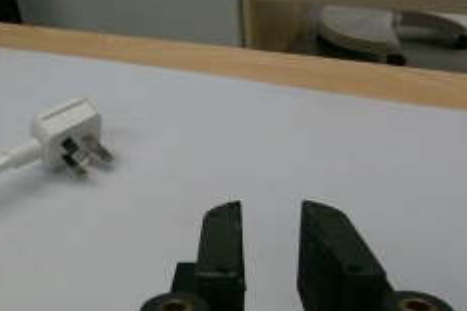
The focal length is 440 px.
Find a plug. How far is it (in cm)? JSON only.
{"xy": [67, 125], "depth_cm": 23.1}
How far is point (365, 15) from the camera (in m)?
1.661
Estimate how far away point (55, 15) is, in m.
1.461
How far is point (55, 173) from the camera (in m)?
0.251
